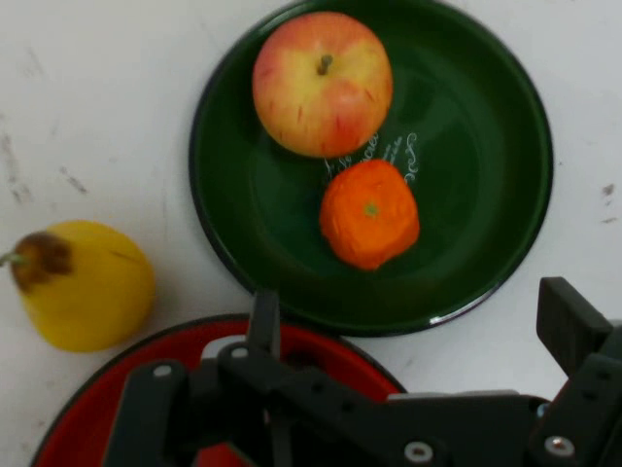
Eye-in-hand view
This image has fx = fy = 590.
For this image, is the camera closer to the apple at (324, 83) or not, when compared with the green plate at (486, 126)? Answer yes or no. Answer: Yes.
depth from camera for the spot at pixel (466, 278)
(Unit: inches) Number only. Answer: 14.0
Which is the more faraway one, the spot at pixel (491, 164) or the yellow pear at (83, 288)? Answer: spot at pixel (491, 164)
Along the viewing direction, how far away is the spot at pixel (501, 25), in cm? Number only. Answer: 40.8
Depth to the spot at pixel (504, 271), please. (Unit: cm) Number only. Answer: 34.0
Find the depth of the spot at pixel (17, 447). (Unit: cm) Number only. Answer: 35.4
